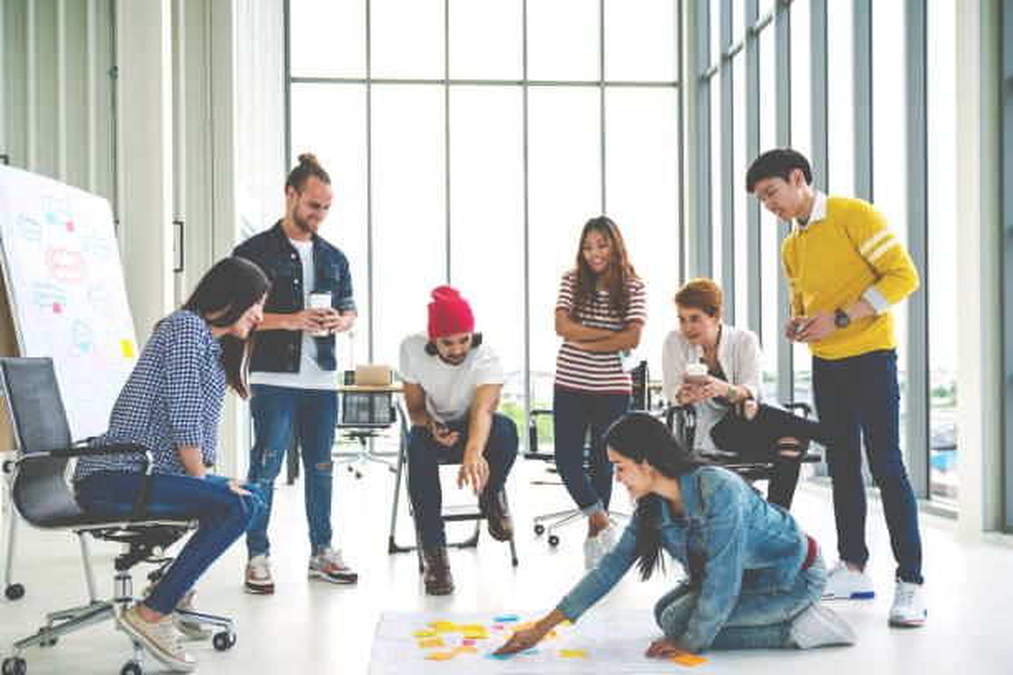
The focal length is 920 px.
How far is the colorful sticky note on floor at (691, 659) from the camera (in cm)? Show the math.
Edge pixels: (671, 657), (706, 662)
Actual size ≈ 8.9 cm
Size in pixels = sqrt((706 - 671)^2 + (662 - 657)^2) = 35 px
Depth = focal length * actual size / size in pixels = 920 * 8.9 / 35 = 233.9 cm
